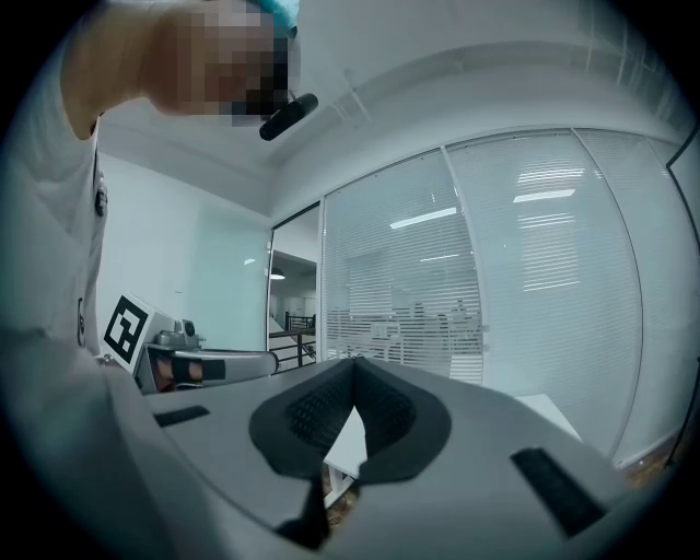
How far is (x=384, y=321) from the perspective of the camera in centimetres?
100.9

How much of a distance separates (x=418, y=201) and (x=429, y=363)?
1.009 m

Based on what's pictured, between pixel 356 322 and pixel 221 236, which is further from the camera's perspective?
pixel 221 236

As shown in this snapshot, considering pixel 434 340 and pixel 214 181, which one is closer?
pixel 434 340

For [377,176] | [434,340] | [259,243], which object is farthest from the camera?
[259,243]

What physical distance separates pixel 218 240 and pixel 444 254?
2.121m

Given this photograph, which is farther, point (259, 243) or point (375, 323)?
point (259, 243)

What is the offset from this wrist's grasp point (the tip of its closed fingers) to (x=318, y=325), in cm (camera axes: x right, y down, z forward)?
(-24.9, 32.2, 117.5)

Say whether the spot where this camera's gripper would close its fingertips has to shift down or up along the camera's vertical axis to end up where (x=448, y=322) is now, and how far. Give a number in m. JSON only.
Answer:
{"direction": "down", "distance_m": 0.181}

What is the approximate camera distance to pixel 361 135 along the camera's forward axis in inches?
55.46

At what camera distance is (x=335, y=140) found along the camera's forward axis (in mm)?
1616

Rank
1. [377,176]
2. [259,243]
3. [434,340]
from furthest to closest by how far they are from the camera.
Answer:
[259,243] > [377,176] > [434,340]

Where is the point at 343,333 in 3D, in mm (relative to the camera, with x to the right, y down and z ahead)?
(-49, 394, 1157)

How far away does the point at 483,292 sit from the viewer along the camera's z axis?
2.340 feet

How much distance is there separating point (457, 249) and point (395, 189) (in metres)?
0.631

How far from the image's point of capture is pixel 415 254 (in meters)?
0.968

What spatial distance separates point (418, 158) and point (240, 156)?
2.271 metres

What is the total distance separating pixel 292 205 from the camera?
5.855 feet

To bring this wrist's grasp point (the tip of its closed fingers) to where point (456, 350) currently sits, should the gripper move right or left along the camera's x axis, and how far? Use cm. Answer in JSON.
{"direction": "right", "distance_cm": 56.6}

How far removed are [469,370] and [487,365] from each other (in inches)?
3.68

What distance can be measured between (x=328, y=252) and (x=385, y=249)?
50.5cm

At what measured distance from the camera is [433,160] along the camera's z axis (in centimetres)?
97.0

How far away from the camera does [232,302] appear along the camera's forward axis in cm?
159.4

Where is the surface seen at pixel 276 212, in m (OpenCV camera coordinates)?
(-0.969, -0.858, 1.959)

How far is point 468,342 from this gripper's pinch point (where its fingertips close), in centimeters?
91.5

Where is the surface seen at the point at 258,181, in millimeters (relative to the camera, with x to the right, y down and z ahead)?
(-1284, -1363, 1935)

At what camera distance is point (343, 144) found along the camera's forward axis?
1515mm
